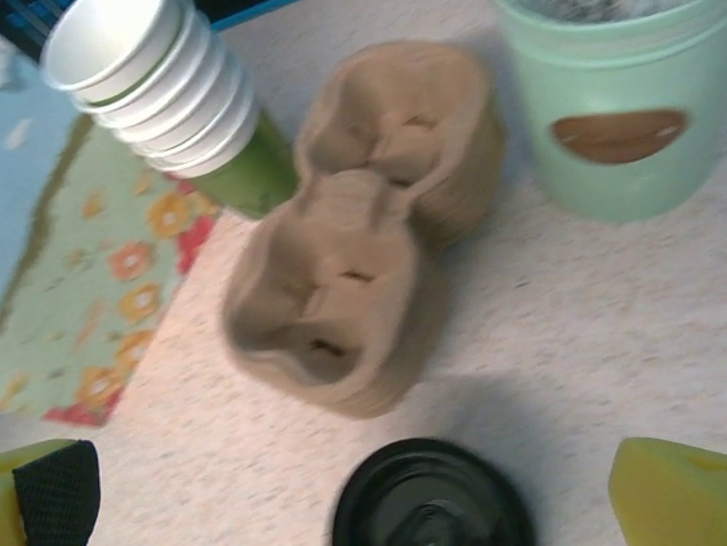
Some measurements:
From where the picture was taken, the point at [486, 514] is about 24.6 cm away.
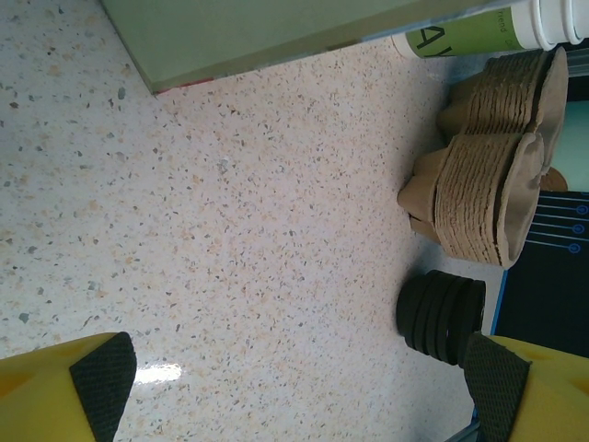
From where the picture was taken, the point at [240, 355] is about 23.6 cm away.
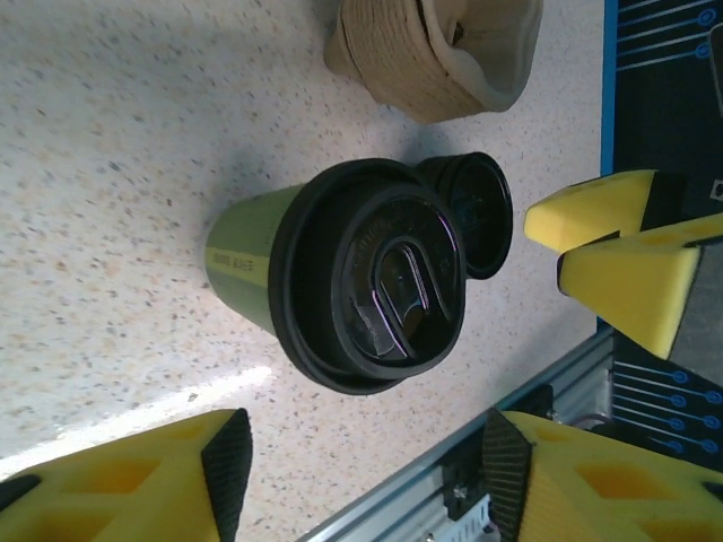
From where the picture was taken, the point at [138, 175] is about 21.4 cm away.
